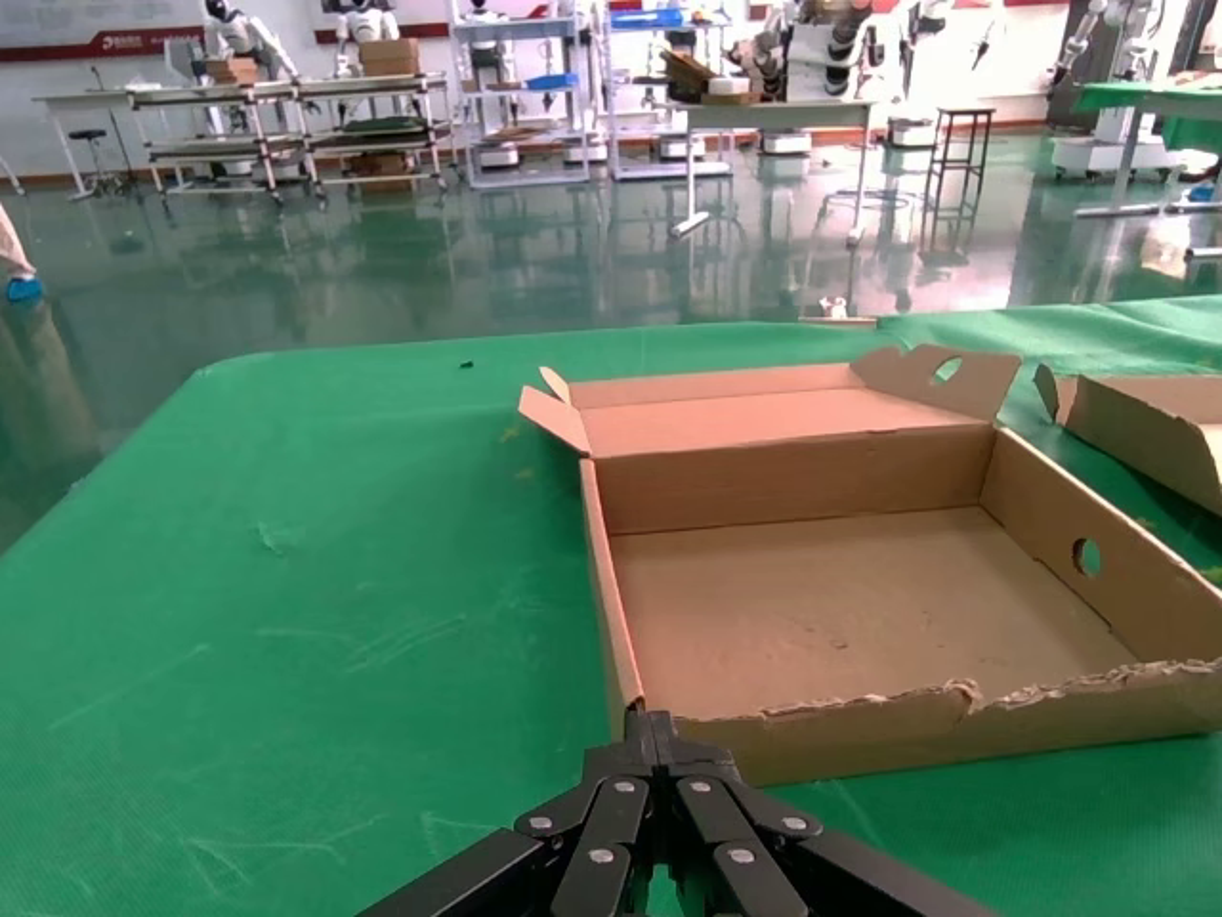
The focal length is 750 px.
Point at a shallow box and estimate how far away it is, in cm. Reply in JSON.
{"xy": [850, 577], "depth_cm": 39.4}
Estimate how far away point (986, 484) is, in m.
0.44
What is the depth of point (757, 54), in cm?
278.2
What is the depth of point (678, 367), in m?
0.67
